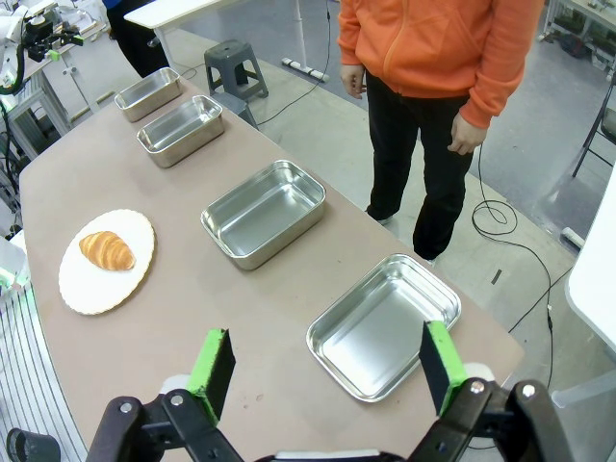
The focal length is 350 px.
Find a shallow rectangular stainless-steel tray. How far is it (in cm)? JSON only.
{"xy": [367, 339], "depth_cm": 45.3}
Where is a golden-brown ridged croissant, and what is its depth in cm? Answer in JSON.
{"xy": [103, 247], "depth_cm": 54.6}
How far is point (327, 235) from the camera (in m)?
0.555
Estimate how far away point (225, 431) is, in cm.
40.2
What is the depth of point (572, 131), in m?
1.792
